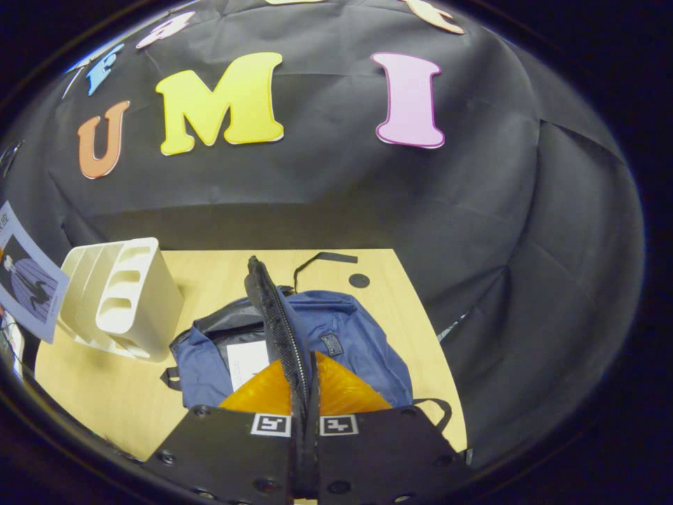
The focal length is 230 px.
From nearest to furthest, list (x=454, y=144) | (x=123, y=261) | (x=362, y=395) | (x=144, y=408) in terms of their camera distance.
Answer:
(x=362, y=395) → (x=144, y=408) → (x=123, y=261) → (x=454, y=144)

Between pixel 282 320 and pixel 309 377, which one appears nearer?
pixel 309 377

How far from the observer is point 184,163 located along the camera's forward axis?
1.615 ft

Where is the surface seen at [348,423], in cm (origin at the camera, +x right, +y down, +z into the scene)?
(0.7, 6.7, 6.0)

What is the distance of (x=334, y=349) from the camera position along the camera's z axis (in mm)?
368

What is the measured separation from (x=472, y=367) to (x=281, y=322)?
38.22 inches

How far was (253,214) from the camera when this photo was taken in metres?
0.59

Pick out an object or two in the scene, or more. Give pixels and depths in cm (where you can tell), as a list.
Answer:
- lifted book (24,281)
- schoolbag (356,344): 38.2 cm
- table (103,393)
- black strap (340,257): 67.7 cm
- white book (245,361): 32.5 cm
- bookshelf (125,301): 28.6 cm

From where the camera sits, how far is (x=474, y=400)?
2.020 feet

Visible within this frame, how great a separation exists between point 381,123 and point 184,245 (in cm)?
71.3

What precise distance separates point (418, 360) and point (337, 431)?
1.355 feet

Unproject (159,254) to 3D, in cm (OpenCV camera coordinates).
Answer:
(-36.5, -0.4, 38.0)

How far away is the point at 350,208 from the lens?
0.61m

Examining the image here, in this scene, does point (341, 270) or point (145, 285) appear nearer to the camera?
point (145, 285)

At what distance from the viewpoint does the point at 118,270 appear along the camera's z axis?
317 millimetres

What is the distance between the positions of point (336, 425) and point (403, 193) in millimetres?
600

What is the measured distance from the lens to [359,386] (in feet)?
0.31

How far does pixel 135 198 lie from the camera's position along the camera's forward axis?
1.697ft
